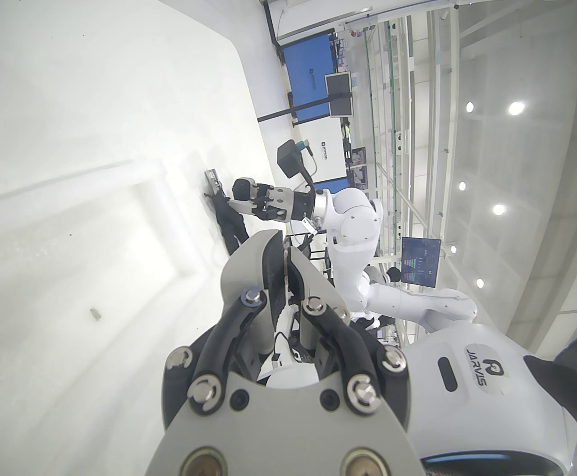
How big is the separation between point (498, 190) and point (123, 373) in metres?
4.951

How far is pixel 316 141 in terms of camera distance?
13.149 feet

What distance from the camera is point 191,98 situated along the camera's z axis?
0.371 metres

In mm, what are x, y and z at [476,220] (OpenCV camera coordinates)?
(3644, -447, 3843)

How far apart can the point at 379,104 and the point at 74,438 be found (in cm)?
566.0

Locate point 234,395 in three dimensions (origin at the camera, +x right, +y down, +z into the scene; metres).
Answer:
(-0.013, 0.043, 0.060)

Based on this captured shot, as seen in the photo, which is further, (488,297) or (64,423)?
(488,297)

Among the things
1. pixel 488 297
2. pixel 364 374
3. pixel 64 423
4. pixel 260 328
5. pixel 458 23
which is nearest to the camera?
pixel 364 374

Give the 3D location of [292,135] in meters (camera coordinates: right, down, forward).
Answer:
(0.220, -2.068, 4.037)

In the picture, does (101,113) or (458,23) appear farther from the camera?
(458,23)

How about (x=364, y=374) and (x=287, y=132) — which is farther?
(x=287, y=132)

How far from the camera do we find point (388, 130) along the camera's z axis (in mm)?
4566

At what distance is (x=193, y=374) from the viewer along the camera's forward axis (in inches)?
2.72

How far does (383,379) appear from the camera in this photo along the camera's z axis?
0.065m

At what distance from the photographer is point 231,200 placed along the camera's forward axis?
1.319ft

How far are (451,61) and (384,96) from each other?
4.037 feet

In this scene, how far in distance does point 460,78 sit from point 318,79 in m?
2.562

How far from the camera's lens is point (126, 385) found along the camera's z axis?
21.2 cm

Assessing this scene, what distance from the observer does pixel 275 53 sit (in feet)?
11.122

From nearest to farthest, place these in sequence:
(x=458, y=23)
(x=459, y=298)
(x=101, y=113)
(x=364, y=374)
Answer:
1. (x=364, y=374)
2. (x=101, y=113)
3. (x=459, y=298)
4. (x=458, y=23)

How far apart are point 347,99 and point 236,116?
2.040m

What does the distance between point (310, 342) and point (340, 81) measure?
2617 mm

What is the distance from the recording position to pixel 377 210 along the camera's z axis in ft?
1.380
